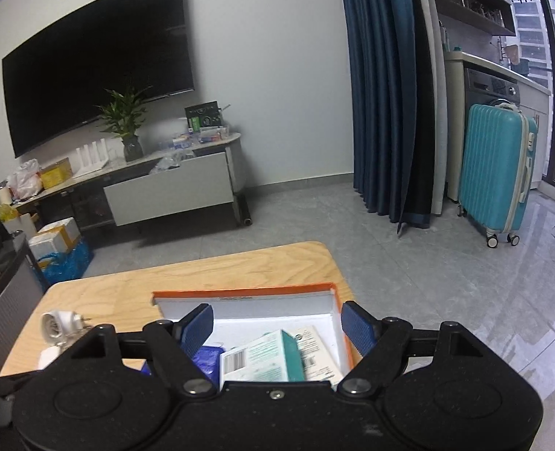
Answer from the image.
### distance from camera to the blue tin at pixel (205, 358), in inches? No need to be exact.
From the lens, the blue tin at pixel (205, 358) is about 9 in away.

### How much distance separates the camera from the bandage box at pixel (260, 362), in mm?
From the lens, the bandage box at pixel (260, 362) is about 198 mm away.

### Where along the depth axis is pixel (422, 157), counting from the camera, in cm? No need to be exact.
From where the picture was taken, pixel (422, 157) is about 101 cm away.

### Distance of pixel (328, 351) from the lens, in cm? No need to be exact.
Along the camera's viewing axis, pixel (328, 351) is 23 cm out.

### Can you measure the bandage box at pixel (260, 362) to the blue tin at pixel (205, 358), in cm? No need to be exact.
The distance separating the bandage box at pixel (260, 362) and the blue tin at pixel (205, 358) is roughly 6 cm.

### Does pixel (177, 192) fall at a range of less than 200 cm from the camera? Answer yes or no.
Yes.

